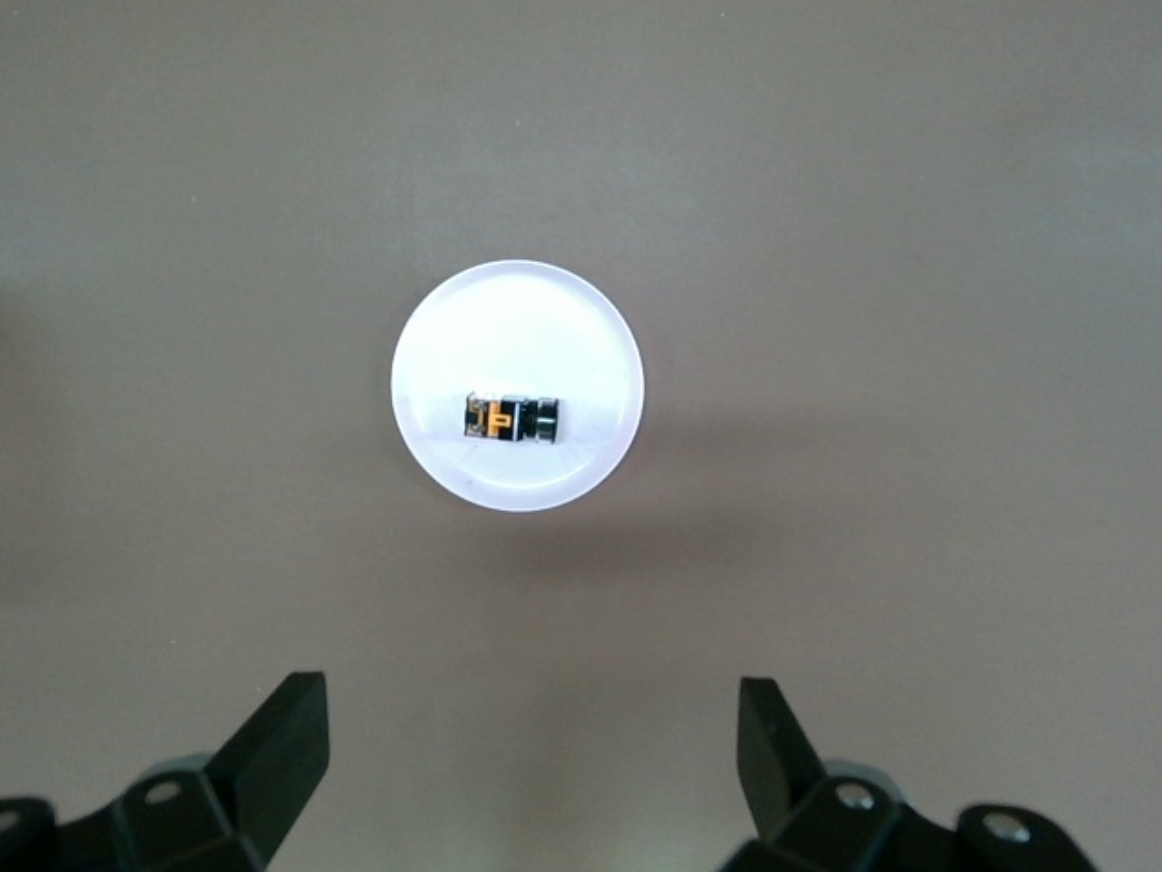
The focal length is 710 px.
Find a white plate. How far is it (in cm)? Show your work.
Location: (521, 327)
Opposite edges: (428, 296), (606, 475)
Apparent size = √((606 - 428)² + (475 - 296)²) = 252 px
True size ≈ 18.4 cm
Distance from the camera = focal length · true size / apparent size = 710 · 18.4 / 252 = 51.8 cm
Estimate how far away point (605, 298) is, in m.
0.501
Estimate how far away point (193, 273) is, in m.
0.516
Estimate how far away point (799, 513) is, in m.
0.547
